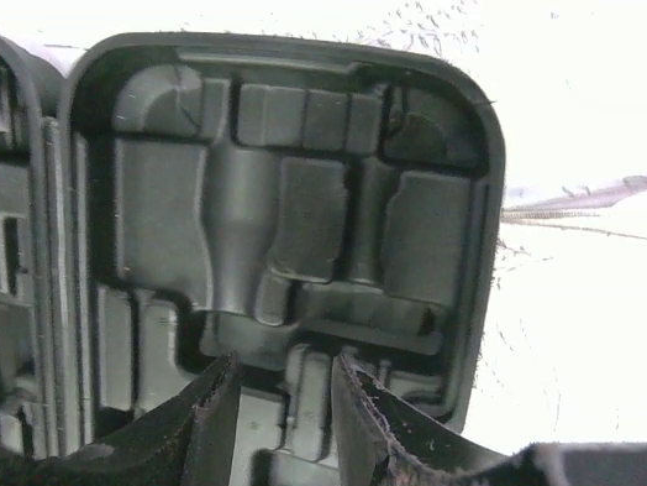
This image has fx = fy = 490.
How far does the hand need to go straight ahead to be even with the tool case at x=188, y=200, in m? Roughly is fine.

around 0.05 meters

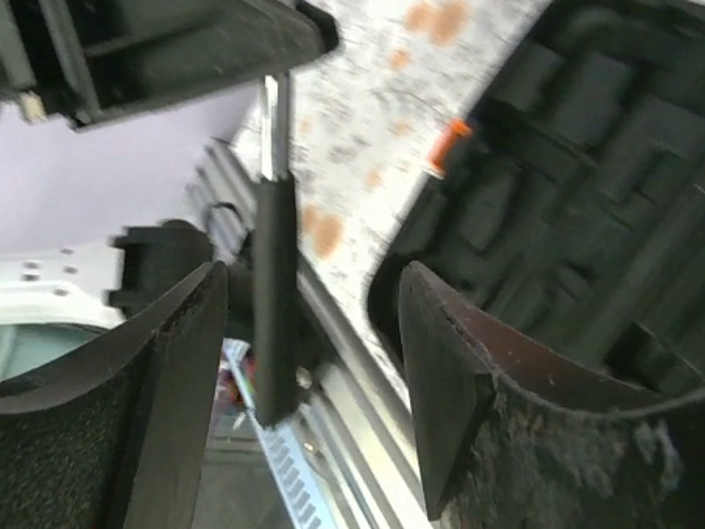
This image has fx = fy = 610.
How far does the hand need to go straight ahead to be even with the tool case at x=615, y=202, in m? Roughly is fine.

around 0.11 meters

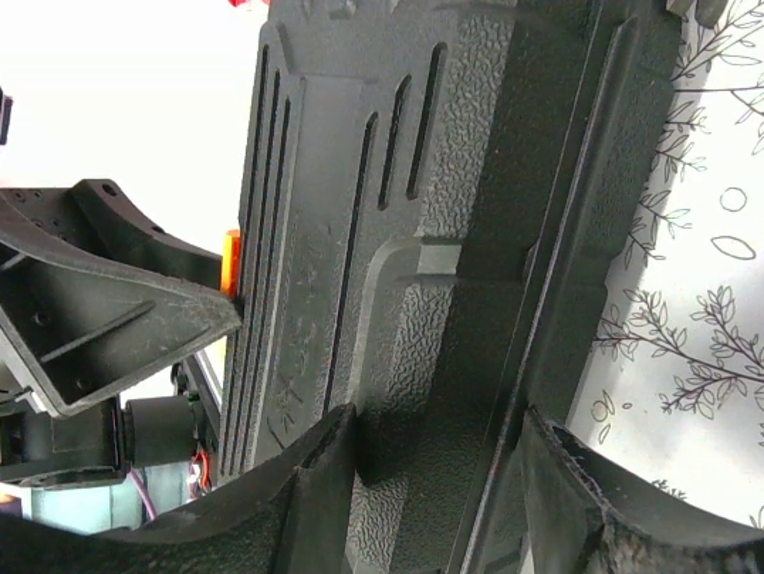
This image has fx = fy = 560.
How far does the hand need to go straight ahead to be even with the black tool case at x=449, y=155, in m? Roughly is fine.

around 0.02 meters

